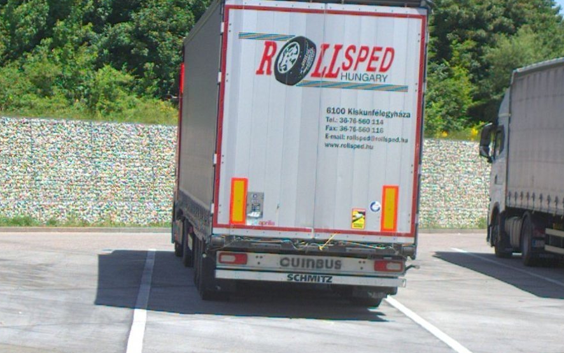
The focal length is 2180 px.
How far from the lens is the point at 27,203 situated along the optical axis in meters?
52.2

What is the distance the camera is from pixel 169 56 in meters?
59.6

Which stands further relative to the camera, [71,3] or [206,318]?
[71,3]

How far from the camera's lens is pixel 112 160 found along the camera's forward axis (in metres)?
54.4

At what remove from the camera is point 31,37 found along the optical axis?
5645 centimetres

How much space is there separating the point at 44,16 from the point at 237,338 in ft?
112

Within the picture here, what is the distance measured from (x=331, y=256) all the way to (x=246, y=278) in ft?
7.78

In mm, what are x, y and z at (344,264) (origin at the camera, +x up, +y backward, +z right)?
(-1070, -26967, 773)

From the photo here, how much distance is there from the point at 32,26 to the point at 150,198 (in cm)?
559

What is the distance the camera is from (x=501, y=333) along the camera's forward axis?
25.7m

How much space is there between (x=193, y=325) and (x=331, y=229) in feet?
9.00

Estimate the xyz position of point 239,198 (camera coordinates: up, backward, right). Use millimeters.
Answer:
(-268, -26815, -517)

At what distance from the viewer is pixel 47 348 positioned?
70.3 ft

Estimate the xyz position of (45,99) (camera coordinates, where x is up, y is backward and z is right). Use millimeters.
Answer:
(1970, -55563, -6036)

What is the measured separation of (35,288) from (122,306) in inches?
116

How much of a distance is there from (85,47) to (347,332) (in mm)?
33233

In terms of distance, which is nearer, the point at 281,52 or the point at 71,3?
the point at 281,52

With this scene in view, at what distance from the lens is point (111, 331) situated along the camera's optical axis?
76.7ft

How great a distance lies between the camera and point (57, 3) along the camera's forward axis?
57131 mm

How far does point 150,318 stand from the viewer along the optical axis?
25441 mm
